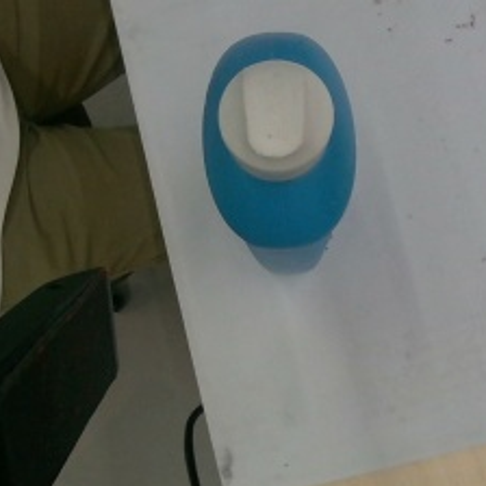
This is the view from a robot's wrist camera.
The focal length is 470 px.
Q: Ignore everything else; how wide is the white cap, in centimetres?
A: 3.2 centimetres
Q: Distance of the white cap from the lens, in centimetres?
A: 12.3 centimetres
